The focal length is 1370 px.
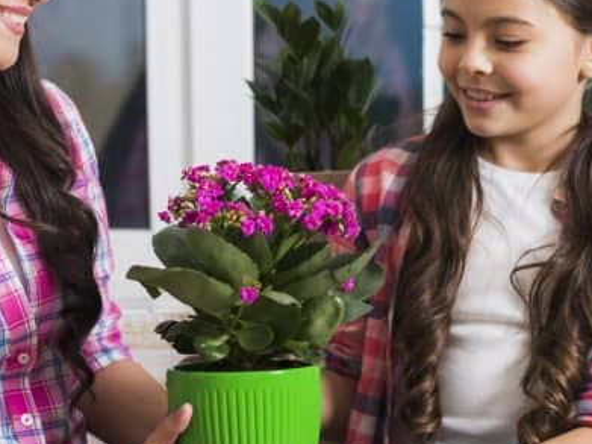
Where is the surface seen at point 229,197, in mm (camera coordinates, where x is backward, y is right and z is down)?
(-1278, -62, -23)

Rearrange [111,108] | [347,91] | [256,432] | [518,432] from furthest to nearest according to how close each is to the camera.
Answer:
[111,108] → [347,91] → [518,432] → [256,432]

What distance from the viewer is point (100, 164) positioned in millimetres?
2274

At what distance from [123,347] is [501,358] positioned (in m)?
0.46

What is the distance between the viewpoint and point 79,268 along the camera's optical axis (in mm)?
1574

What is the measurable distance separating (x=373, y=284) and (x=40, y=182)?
0.45 metres

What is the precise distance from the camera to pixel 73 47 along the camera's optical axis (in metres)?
2.29

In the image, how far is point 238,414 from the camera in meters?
1.28

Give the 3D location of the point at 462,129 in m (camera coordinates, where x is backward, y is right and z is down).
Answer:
(-1.66, 0.20, -0.11)

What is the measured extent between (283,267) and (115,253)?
95 centimetres

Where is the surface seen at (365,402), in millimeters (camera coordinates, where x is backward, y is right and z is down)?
(-1665, 83, 217)

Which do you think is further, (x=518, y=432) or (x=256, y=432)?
(x=518, y=432)

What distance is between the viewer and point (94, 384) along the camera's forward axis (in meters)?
1.65

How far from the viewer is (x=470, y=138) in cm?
166

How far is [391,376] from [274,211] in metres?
0.43

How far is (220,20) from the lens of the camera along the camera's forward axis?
2137 mm

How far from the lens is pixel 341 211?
4.26 ft

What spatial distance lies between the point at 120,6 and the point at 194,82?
24cm

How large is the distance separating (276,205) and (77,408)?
1.70 ft

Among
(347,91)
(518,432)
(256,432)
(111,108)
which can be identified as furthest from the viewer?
(111,108)

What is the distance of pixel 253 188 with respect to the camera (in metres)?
1.28

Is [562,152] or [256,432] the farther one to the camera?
[562,152]

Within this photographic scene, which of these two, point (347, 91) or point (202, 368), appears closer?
point (202, 368)
